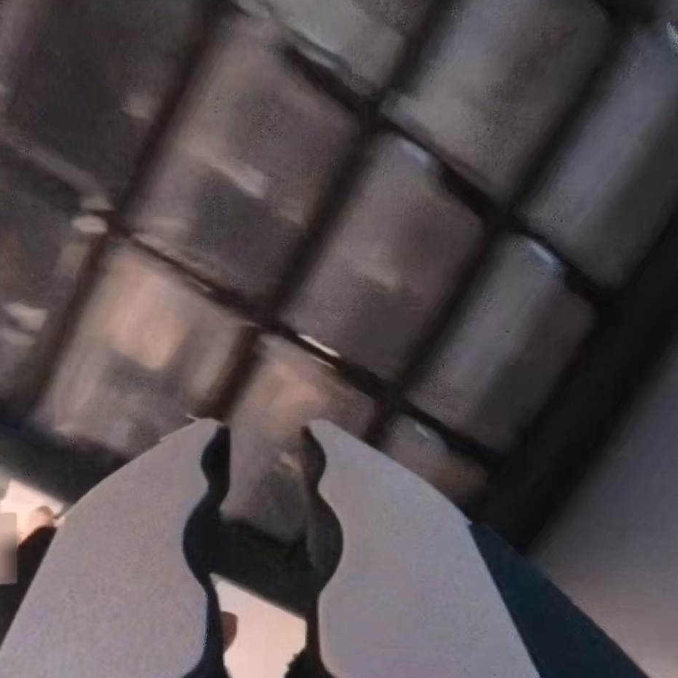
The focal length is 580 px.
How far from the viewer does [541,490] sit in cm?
17.9

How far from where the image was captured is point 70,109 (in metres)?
0.146

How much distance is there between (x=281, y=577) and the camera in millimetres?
160

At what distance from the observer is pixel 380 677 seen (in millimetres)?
63

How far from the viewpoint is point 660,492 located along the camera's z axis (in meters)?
0.165

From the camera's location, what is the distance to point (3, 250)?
0.141m

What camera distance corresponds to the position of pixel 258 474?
165mm

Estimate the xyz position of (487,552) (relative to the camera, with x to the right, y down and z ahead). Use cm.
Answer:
(2.2, 3.3, 8.7)

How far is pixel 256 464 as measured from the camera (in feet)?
0.538

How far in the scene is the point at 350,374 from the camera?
0.558 ft

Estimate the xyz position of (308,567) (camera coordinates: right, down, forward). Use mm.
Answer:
(-9, 71, 169)

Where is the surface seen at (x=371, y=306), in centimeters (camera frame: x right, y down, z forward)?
(0.8, -0.7, 17.1)
